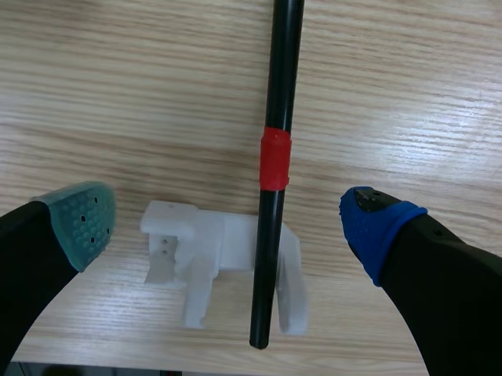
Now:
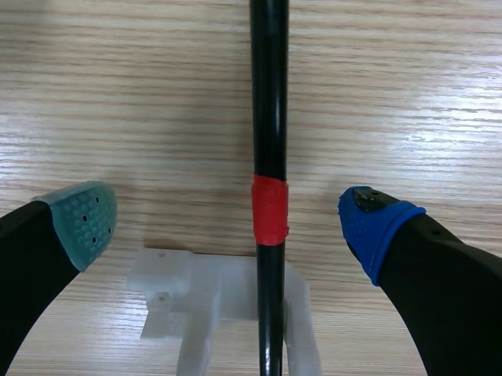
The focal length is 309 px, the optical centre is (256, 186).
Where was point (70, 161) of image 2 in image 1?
[99, 113]
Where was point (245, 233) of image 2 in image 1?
[247, 192]
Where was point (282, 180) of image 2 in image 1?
[288, 132]
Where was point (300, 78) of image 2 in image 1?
[305, 55]
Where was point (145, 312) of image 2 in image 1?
[145, 268]
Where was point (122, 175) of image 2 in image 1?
[144, 129]
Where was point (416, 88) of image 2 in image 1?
[397, 72]
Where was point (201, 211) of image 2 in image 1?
[209, 169]
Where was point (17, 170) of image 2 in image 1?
[48, 118]
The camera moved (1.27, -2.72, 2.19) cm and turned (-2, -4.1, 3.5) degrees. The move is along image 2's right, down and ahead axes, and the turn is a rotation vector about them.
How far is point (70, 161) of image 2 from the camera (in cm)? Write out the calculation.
Same point in image 1: (99, 113)
Lens distortion: small
Corrected for the turn = (99, 113) rotated by (2, 4.1, -3.5) degrees = (120, 113)
Shift in x = 120 - 70 = 50 px
Pixels from centre = 120 - 256 = -136 px
Depth = (focal length * move right - pixels from centre * move ahead) / shift = (309 * 1.27 - (-136) * 2.19) / 50 = (392.43 - (-297.84)) / 50 = 690.27 / 50 = 13.8 cm
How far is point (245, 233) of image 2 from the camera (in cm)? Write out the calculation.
Same point in image 1: (247, 192)
Lens distortion: small
Corrected for the turn = (247, 192) rotated by (2, 4.1, -3.5) degrees = (269, 181)
Shift in y = 181 - 233 = -52 px
Pixels from centre = 181 - 186 = -5 px
Depth = (focal length * move down - pixels from centre * move ahead) / shift = (309 * (-2.72) - (-5) * 2.19) / (-52) = (-840.48 - (-10.95)) / (-52) = -829.53 / (-52) = 16.0 cm
